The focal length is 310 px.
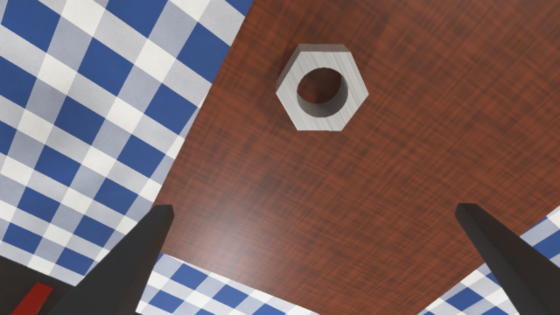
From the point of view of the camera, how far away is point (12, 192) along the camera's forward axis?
0.20 metres

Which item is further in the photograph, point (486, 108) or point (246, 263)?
point (246, 263)

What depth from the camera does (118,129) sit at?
181mm

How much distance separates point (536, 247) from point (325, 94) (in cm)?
19.7

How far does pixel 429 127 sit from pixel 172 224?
0.18m

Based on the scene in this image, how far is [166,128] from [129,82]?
3.1 cm

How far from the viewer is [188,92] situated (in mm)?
170

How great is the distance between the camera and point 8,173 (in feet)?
0.64

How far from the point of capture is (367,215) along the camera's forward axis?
21.1cm

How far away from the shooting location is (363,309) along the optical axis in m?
0.26

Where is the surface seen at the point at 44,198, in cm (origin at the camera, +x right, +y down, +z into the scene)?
(-15.6, 2.7, 20.6)

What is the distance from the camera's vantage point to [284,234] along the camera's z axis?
0.22 m

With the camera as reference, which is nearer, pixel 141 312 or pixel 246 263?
pixel 246 263

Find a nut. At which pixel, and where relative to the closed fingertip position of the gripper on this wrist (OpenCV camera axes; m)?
(329,109), offset (0.014, -0.042, 0.058)

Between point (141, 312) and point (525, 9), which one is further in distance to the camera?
point (141, 312)

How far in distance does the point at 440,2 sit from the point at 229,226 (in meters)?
0.18

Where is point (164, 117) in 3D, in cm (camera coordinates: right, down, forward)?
(-6.5, -2.3, 17.7)

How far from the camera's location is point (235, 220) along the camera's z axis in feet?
0.70
